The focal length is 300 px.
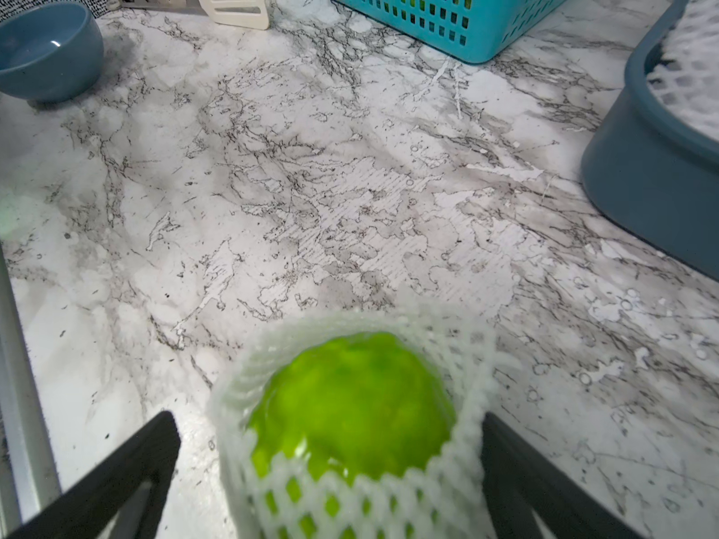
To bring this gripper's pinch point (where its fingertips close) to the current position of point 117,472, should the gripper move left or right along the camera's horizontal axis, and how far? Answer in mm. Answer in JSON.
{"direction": "left", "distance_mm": 48}

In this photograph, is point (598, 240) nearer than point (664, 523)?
No

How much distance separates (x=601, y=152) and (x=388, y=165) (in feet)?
0.407

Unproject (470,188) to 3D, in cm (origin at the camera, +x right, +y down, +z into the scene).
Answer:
(7.5, -5.3, 21.7)

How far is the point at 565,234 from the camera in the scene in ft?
0.654

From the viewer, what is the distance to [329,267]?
193 millimetres

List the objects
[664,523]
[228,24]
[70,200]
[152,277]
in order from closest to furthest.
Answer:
[664,523], [152,277], [70,200], [228,24]

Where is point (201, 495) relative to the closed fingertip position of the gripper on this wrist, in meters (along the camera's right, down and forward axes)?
(-0.067, 0.053, 0.044)

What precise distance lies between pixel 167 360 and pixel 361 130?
20.9 centimetres

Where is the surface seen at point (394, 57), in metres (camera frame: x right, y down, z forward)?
(0.032, -0.188, 0.287)

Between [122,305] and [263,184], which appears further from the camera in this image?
[263,184]

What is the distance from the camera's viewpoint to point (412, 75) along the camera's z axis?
0.899 ft

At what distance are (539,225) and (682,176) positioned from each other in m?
0.062

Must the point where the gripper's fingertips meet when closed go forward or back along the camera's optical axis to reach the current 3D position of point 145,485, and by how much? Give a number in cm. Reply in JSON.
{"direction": "back", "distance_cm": 1.8}

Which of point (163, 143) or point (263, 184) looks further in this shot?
point (163, 143)

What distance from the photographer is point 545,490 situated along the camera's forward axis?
0.071m

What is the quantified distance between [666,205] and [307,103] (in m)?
0.247

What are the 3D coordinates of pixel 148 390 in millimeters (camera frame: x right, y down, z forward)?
(-120, 64, 161)

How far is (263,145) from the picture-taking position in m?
0.243

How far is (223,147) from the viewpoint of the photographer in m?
0.244

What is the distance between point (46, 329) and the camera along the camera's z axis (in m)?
0.177

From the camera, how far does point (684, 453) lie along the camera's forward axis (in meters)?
0.150

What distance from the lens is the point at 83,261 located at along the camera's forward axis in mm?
198

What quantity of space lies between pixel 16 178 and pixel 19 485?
244 millimetres

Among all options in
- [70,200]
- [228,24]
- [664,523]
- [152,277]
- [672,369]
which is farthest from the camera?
[228,24]

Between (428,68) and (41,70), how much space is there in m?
0.356

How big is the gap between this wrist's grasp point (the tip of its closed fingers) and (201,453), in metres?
0.096
